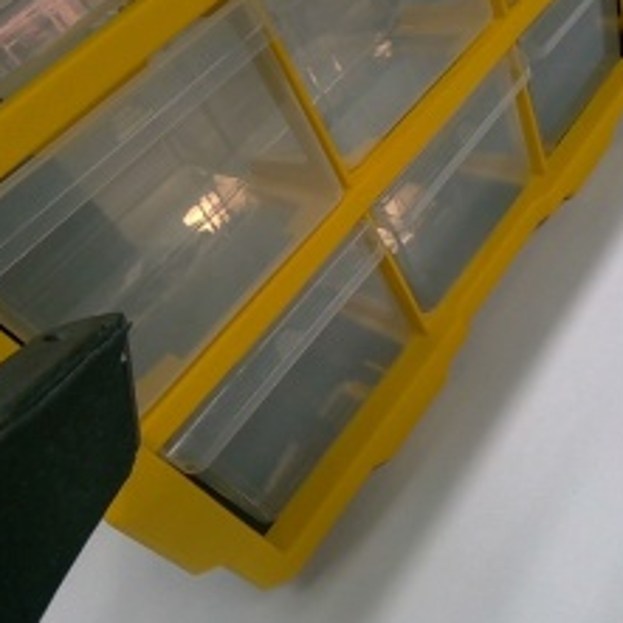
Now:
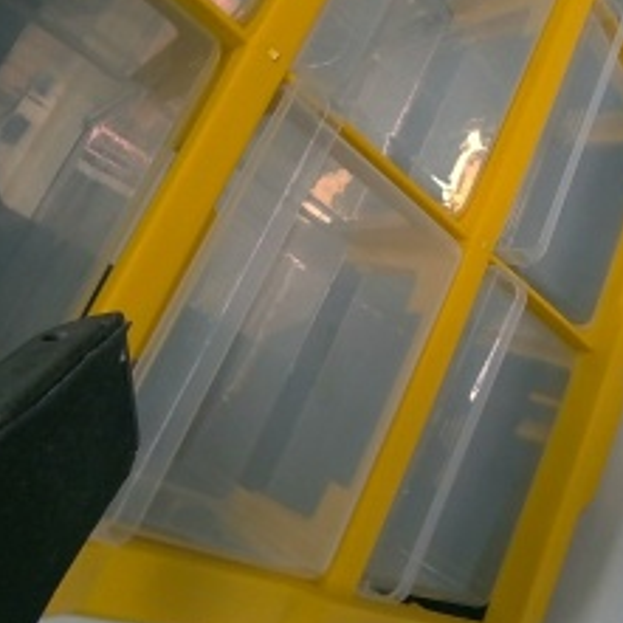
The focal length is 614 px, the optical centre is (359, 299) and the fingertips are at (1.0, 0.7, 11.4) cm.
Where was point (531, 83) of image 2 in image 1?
[442, 89]
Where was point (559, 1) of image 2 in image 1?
[482, 36]
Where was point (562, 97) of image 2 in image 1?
[462, 111]
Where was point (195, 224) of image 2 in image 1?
[106, 84]
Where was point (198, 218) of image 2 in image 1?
[110, 79]
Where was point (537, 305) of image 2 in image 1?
[395, 281]
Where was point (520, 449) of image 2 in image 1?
[340, 401]
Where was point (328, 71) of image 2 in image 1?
out of view
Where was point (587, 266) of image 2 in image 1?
[446, 264]
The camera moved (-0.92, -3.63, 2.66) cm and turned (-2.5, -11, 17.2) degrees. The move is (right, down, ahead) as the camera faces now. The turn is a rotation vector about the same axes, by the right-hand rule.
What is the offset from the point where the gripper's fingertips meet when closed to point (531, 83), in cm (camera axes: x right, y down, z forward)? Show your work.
In image 1: (442, 89)
Lens distortion: small
Corrected for the turn = (442, 89) rotated by (2.5, 11, -17.2) degrees = (492, 17)
Parallax in y = 17 − 83 = -66 px
Pixels from centre = 17 − 299 = -282 px
Depth = (focal length × move down − pixels from centre × move ahead) / parallax = (614 × (-3.63) − (-282) × 2.66) / (-66) = (-2228.82 − (-750.12)) / (-66) = -1478.7 / (-66) = 22.4 cm
Right of the camera = (x − centre x) × depth / focal length = (531 − 359) × 22.4 / 614 = 6.3 cm
Down from the camera = (y − centre y) × depth / focal length = (83 − 299) × 22.4 / 614 = -7.9 cm
From the fingertips = (right, down, depth) − fingertips = (6.3, -7.9, 22.4) − (1.0, 0.7, 11.4) = (5.3, -8.6, 11.0) cm
If I closed now, would that point be between the fingertips? no
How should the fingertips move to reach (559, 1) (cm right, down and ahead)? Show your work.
In image 1: (482, 36)
Lens distortion: small
Corrected for the turn = (482, 36) rotated by (2.5, 11, -17.2) degrees = (517, -54)
Parallax in y = -54 − 1 = -55 px
Pixels from centre = -54 − 299 = -353 px
Depth = (focal length × move down − pixels from centre × move ahead) / parallax = (614 × (-3.63) − (-353) × 2.66) / (-55) = (-2228.82 − (-938.98)) / (-55) = -1289.84 / (-55) = 23.5 cm
Right of the camera = (x − centre x) × depth / focal length = (559 − 359) × 23.5 / 614 = 7.7 cm
Down from the camera = (y − centre y) × depth / focal length = (1 − 299) × 23.5 / 614 = -11.4 cm
From the fingertips = (right, down, depth) − fingertips = (7.7, -11.4, 23.5) − (1.0, 0.7, 11.4) = (6.7, -12.1, 12.1) cm
If I closed now, would that point be between the fingertips? no
